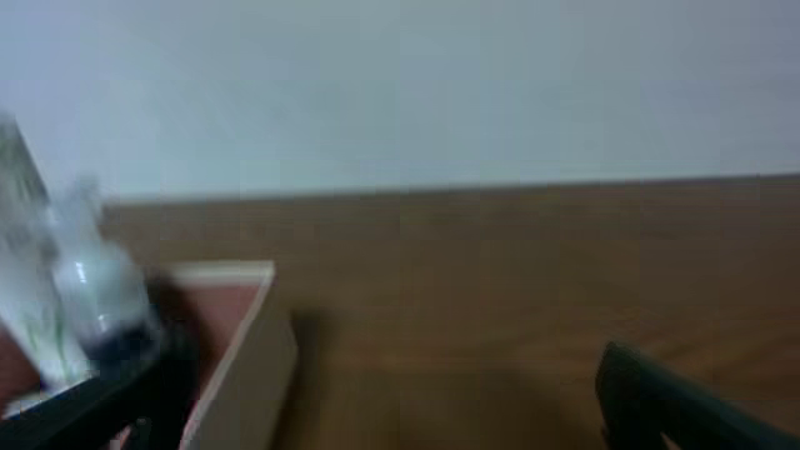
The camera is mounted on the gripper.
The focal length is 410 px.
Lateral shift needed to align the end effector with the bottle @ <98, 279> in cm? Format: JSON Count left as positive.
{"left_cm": 18.1}
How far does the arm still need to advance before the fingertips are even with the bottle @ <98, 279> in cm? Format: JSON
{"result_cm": 13.4}
